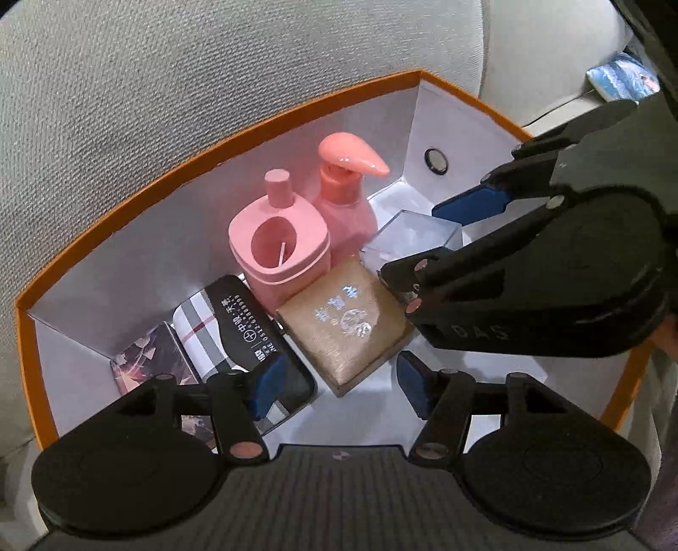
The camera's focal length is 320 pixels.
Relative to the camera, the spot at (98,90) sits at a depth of 3.8 in.
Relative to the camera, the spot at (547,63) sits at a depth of 11.0 in.
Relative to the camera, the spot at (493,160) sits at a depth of 7.0 in.
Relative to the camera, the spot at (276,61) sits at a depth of 5.4 in.
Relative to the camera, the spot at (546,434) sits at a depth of 2.2 in.
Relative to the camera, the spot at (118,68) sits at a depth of 3.8 in.
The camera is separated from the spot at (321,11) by 5.2 in.
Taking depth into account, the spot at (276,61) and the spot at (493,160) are 5.7 in apart.
